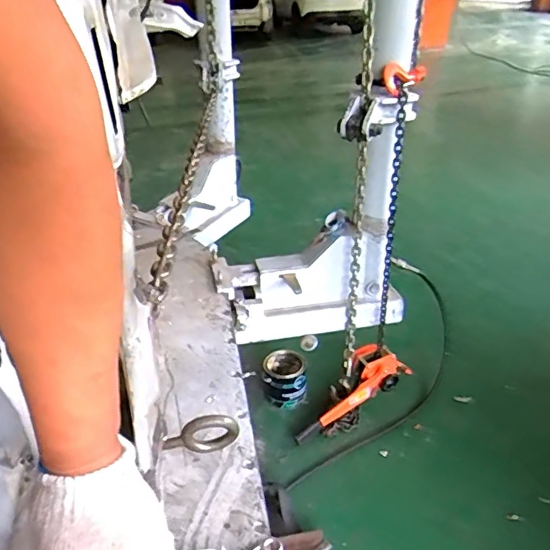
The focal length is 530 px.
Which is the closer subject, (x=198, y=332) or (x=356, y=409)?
(x=198, y=332)

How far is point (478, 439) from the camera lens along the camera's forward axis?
70.17 inches

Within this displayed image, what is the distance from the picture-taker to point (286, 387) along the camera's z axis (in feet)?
6.29

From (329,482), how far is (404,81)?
1.23 m

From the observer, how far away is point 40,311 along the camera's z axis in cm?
28.8

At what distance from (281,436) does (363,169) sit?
92.5cm

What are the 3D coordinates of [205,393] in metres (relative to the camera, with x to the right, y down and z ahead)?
(-0.171, 0.294, 1.313)

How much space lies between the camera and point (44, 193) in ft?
0.84

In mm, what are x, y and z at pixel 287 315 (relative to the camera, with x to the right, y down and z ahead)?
(43, 141, 1828)

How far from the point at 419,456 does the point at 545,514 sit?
388mm

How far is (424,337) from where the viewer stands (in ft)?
6.96

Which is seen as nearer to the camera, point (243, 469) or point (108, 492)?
point (108, 492)

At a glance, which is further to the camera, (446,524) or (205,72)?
(205,72)

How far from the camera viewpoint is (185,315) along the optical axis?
1595mm

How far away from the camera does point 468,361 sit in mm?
2059

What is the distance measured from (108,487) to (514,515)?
1.54m

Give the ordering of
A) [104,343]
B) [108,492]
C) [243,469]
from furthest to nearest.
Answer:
[243,469], [108,492], [104,343]

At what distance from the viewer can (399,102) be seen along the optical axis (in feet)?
4.82

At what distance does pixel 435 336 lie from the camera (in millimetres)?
2086

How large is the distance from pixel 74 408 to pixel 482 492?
161.1cm

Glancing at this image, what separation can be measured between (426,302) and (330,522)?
898mm

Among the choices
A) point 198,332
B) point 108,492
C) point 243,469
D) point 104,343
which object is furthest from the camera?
point 198,332

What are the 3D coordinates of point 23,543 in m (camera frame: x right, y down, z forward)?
(-0.229, 0.244, 0.480)
